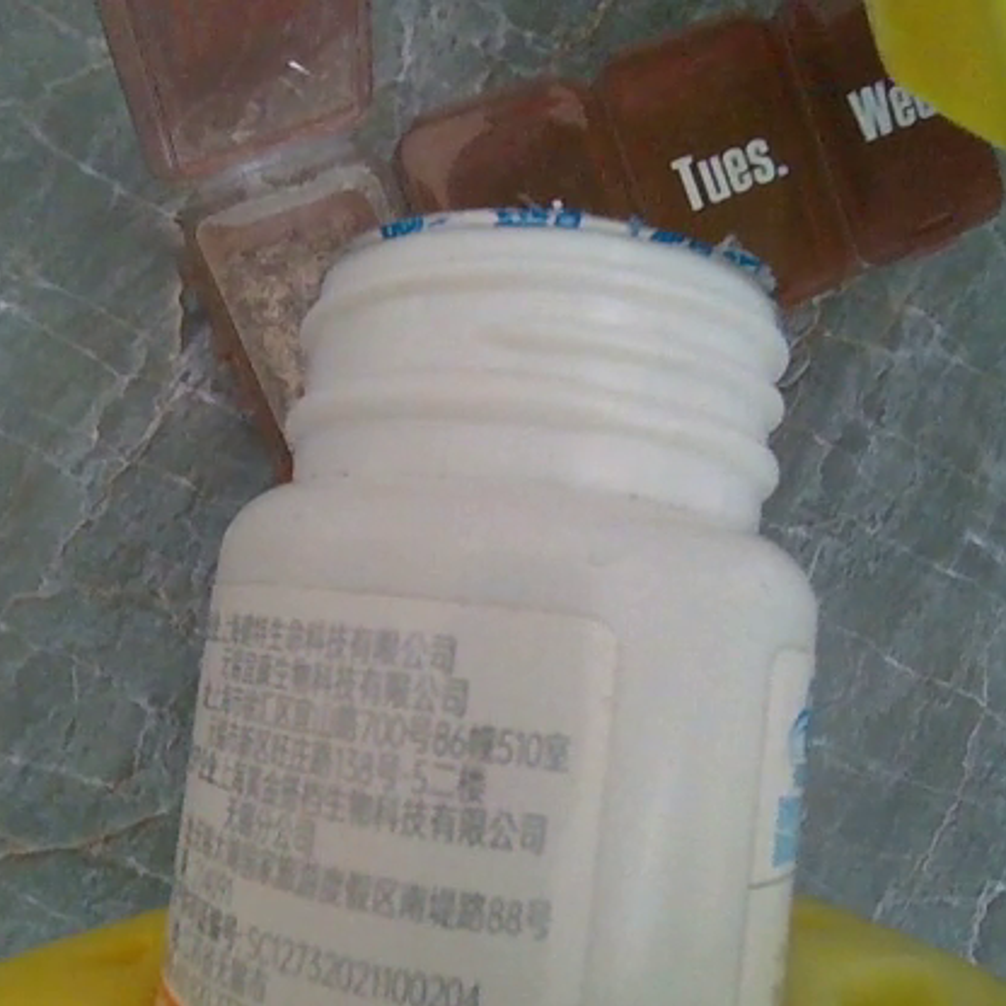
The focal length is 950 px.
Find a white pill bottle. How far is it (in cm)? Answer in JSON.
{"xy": [489, 823], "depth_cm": 5.4}
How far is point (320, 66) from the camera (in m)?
0.109
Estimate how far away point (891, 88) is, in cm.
13.2
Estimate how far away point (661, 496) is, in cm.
6.0
